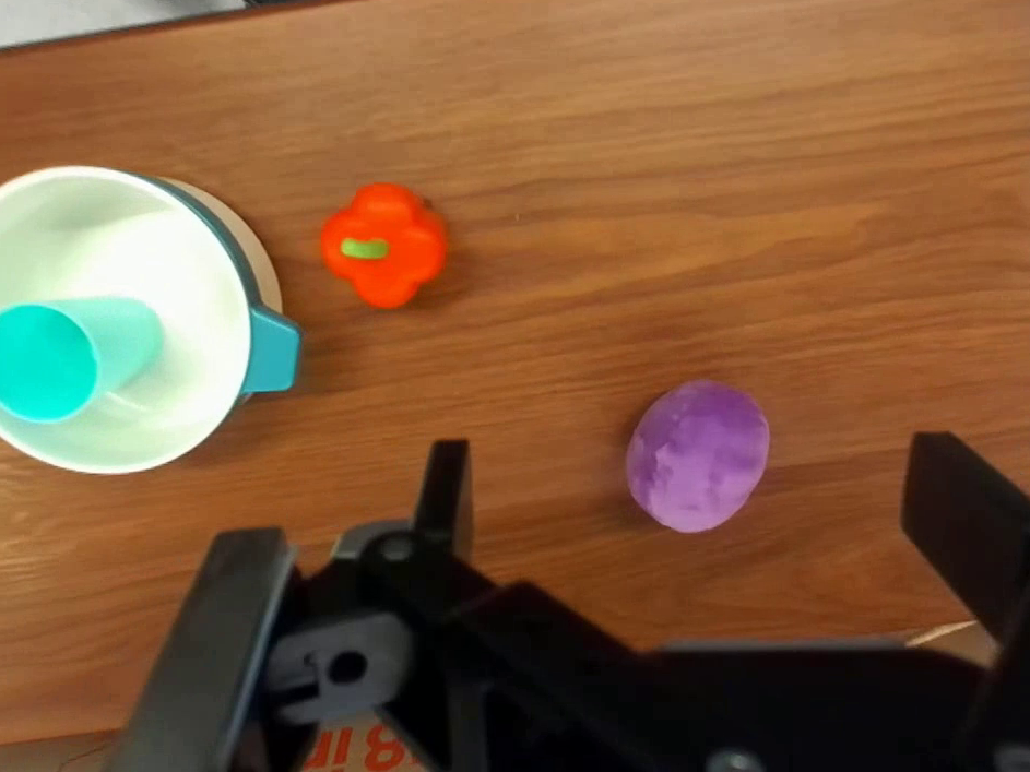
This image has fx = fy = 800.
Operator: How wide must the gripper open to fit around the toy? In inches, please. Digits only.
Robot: 2.3
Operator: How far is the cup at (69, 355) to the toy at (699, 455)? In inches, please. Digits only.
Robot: 10.2
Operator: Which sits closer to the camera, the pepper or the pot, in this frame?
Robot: pepper
